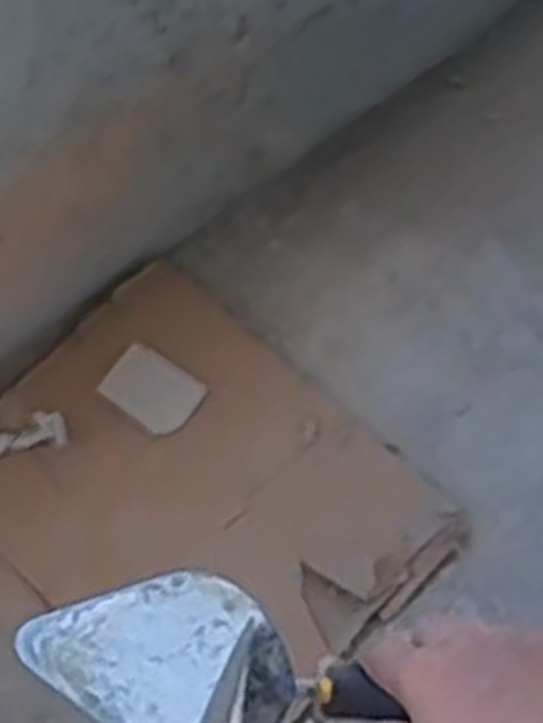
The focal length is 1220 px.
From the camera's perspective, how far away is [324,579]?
1.493 metres

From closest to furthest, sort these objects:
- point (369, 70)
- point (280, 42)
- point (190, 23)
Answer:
1. point (190, 23)
2. point (280, 42)
3. point (369, 70)

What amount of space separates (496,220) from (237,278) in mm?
390

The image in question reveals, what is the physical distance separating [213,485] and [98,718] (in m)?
0.897

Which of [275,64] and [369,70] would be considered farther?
[369,70]

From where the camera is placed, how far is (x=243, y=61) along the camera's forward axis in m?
1.538

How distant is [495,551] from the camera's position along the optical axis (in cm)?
158.8

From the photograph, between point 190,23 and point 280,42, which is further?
point 280,42

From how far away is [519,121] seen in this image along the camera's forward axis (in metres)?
1.910

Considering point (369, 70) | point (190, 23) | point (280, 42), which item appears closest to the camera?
point (190, 23)

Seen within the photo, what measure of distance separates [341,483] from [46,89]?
642 millimetres

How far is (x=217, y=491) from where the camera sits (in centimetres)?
153.2

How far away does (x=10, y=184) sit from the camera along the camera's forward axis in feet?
4.539

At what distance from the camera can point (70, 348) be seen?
5.488 feet

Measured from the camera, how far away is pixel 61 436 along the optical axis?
159.7 centimetres

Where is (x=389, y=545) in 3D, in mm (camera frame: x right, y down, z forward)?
(149, 234, 1567)

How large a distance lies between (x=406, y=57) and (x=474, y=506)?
2.176 ft

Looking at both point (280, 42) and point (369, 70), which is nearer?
point (280, 42)

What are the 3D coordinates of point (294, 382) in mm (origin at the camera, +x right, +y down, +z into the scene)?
(30, 29, 1688)

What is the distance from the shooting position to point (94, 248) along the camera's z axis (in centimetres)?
160.2

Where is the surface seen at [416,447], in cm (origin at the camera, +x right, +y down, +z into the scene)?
(19.3, 11.7, 166.9)

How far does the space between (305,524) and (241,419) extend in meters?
0.176

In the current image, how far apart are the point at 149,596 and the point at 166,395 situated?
994 millimetres
